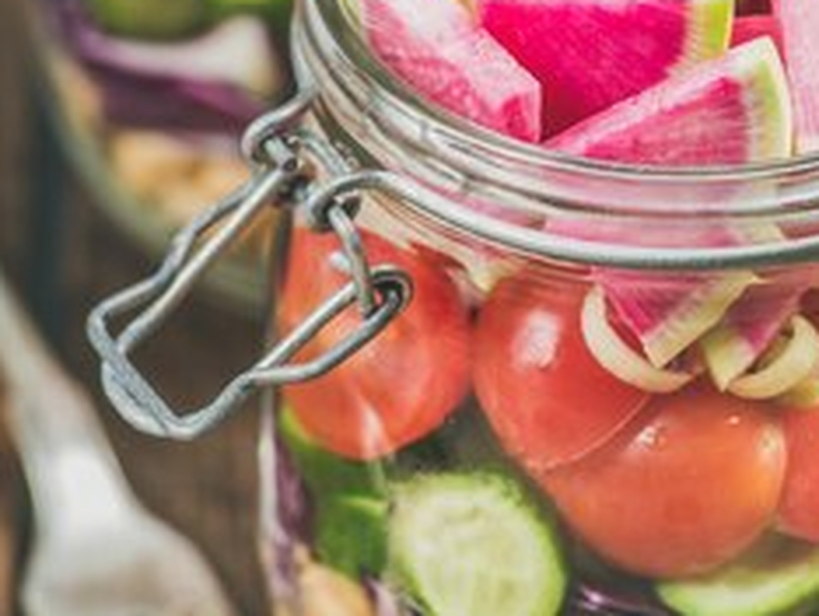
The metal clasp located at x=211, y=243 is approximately 1.0 in in width.
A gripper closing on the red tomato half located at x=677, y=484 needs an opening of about 1.1 in.
